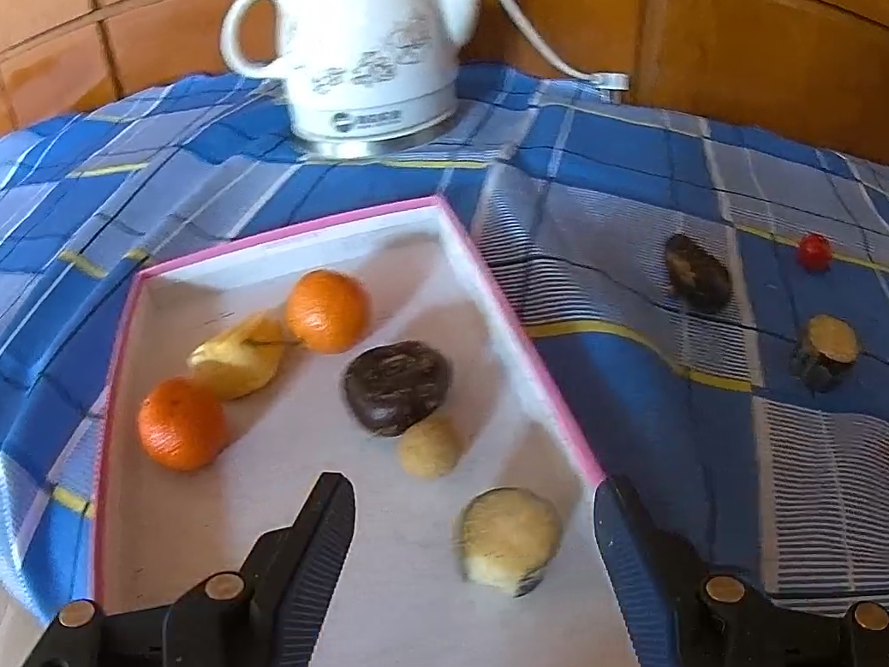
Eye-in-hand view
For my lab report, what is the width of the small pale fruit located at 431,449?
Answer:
2.4 cm
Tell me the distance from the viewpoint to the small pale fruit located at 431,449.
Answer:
19.3 cm
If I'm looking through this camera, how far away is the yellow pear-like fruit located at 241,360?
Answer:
21.9 cm
